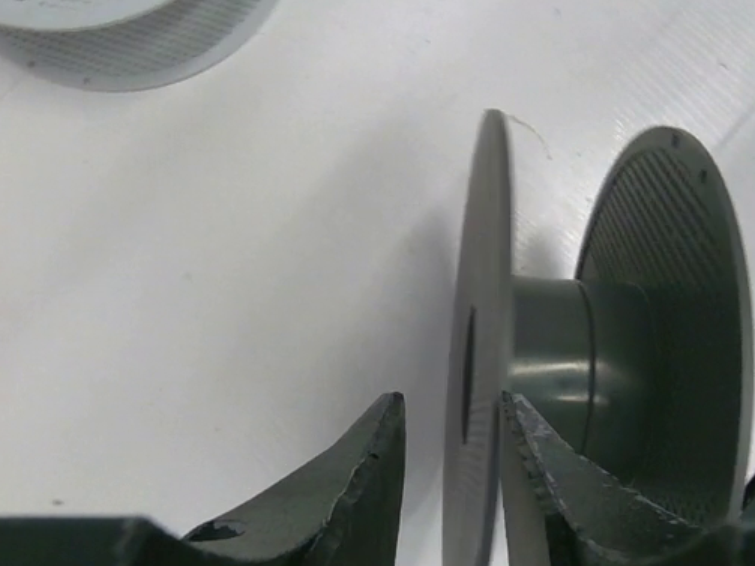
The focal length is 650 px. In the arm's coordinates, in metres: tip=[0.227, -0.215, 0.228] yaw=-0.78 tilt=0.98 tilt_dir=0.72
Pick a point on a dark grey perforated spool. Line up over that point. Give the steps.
Dark grey perforated spool: pixel (620, 343)
Going straight down, the gripper lands at: (426, 400)
Gap right in the image ≈ 0.060 m
Gap up in the image ≈ 0.020 m
Image right, in the arm's axes = (cos(yaw), sin(yaw)) = (cos(-0.78), sin(-0.78)) = (0.711, -0.703)
Image up, in the arm's axes = (-sin(yaw), cos(yaw)) = (0.703, 0.711)
Move = gap right * image right + gap up * image up = 0.060 * (0.711, -0.703) + 0.020 * (0.703, 0.711) = (0.057, -0.028) m
Goal = tip + move = (0.227, -0.215) + (0.057, -0.028) = (0.284, -0.243) m
Distance to move = sqrt(0.057^2 + (-0.028)^2) = 0.064 m
Lined up to begin with (within 0.02 m)? 0.064 >= 0.02, so no
